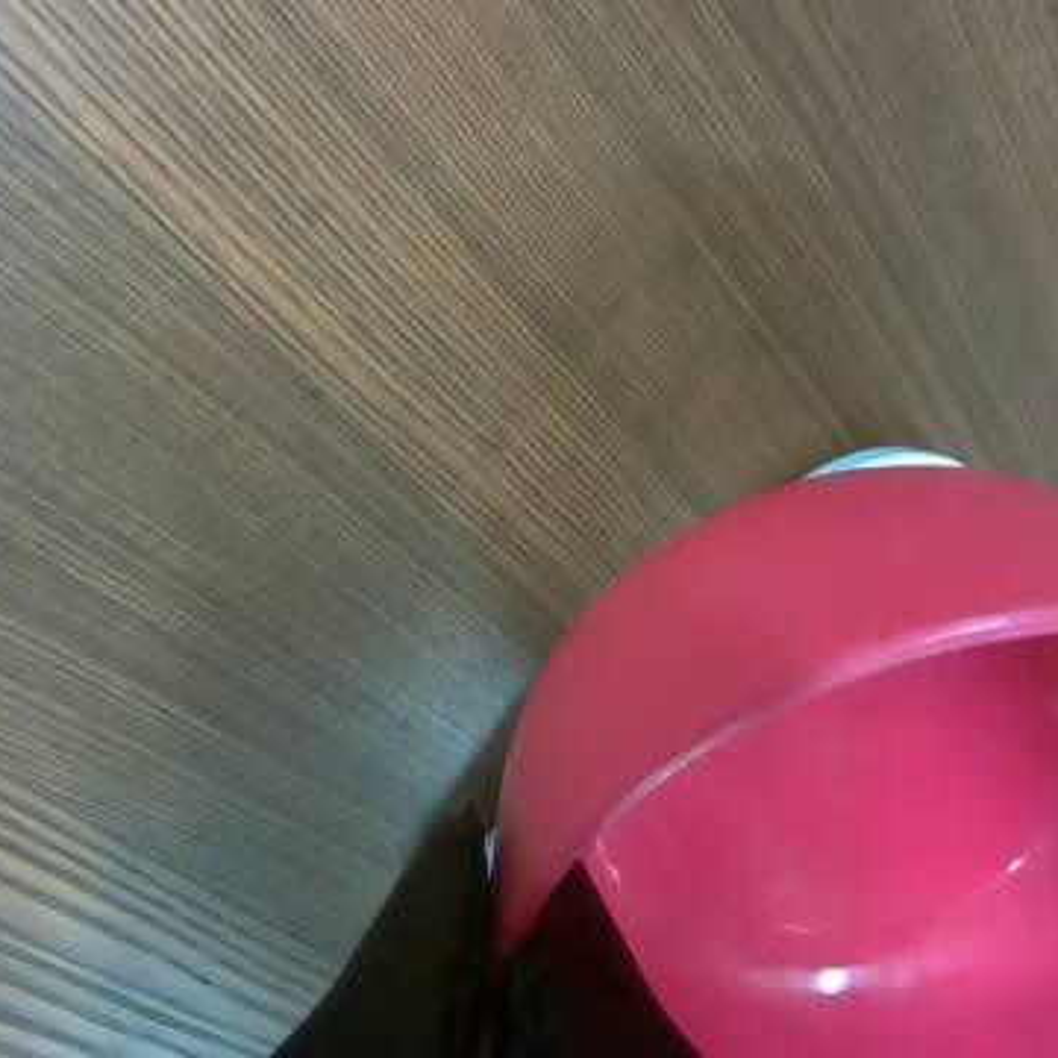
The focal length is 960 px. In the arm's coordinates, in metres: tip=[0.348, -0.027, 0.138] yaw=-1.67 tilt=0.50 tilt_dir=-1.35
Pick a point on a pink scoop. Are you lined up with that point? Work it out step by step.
Pink scoop: pixel (983, 783)
Where the gripper would land: (202, 501)
Error right in the picture: about 0.067 m
Error up in the picture: about -0.005 m
Picture right, in the arm's axes = (cos(yaw), sin(yaw)) = (cos(-1.67), sin(-1.67)) = (-0.099, -0.995)
Picture up, in the arm's axes = (-sin(yaw), cos(yaw)) = (0.995, -0.099)
Move = error right * picture right + error up * picture up = 0.067 * (-0.099, -0.995) + (-0.005) * (0.995, -0.099) = (-0.012, -0.066) m
New position = tip + move = (0.348, -0.027) + (-0.012, -0.066) = (0.336, -0.093) m
Distance to move = sqrt((-0.012)^2 + (-0.066)^2) = 0.067 m
Lined up (within 0.02 m)? 0.067 >= 0.02, so no
